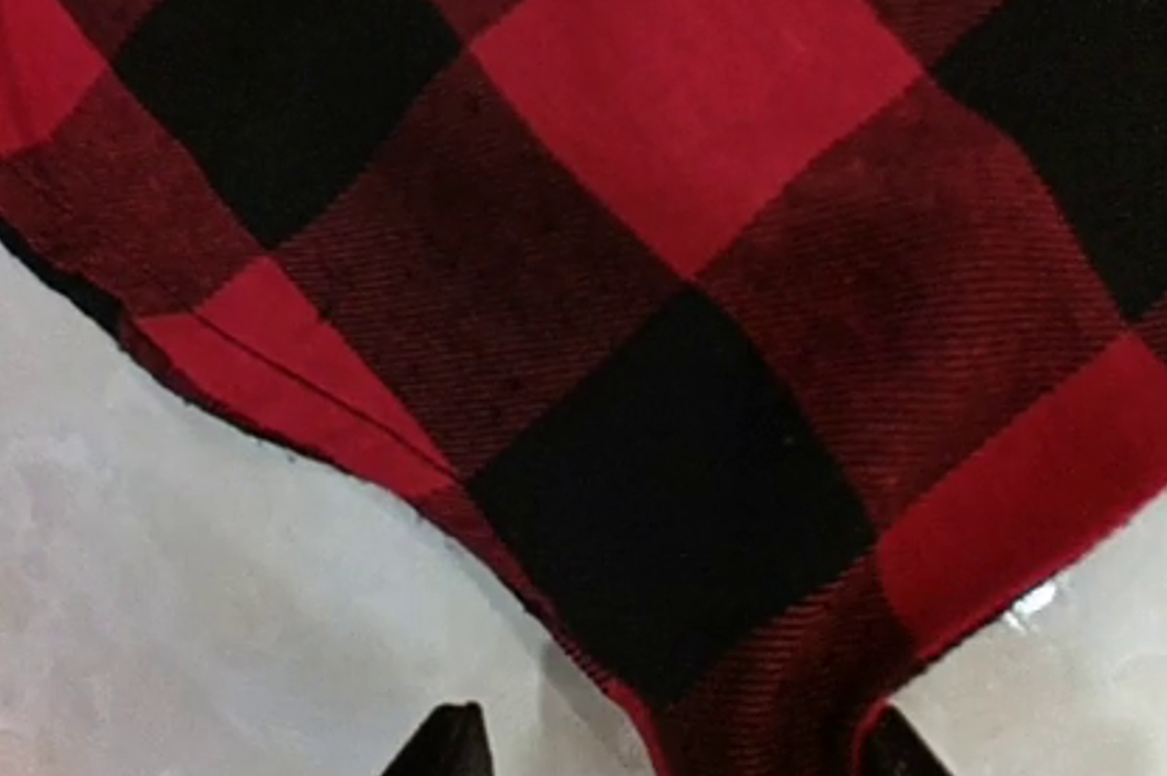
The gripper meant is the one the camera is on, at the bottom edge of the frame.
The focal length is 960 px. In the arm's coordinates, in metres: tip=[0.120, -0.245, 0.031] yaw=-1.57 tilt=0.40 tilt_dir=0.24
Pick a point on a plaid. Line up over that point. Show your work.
Plaid: at (746, 97)
Going straight down, the gripper lands at: (677, 698)
Gap right in the picture ~ 0.007 m
Gap up in the picture ~ 0.071 m
Picture right, in the arm's axes = (cos(yaw), sin(yaw)) = (cos(-1.57), sin(-1.57)) = (0.001, -1.000)
Picture up, in the arm's axes = (-sin(yaw), cos(yaw)) = (1.000, 0.001)
Move = gap right * picture right + gap up * picture up = 0.007 * (0.001, -1.000) + 0.071 * (1.000, 0.001) = (0.071, -0.007) m
Goal = tip + move = (0.120, -0.245) + (0.071, -0.007) = (0.191, -0.252) m
Length of the move = sqrt(0.071**2 + (-0.007)**2) = 0.071 m
Lined up before moving (within 0.02 m)? 0.071 >= 0.02, so no
